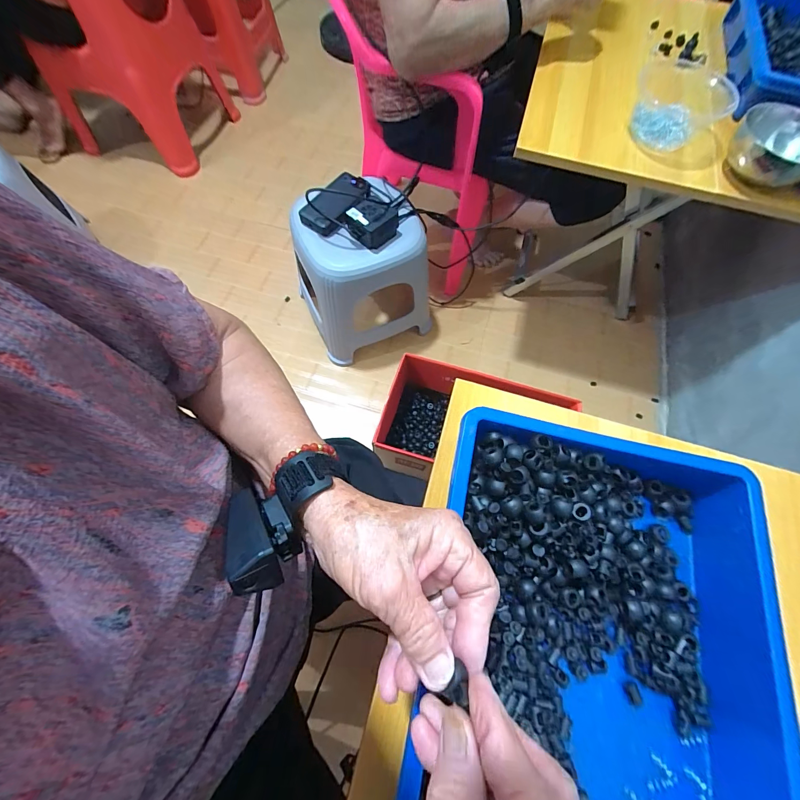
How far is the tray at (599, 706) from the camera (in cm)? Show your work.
Opposite edges: (617, 437), (617, 799)
True size ≈ 27.0 cm
Size in pixels = 799 - 437 = 362 px
Focal length ≈ 340 px
Distance = focal length * true size / size in pixels = 340 * 27.0 / 362 = 25.4 cm
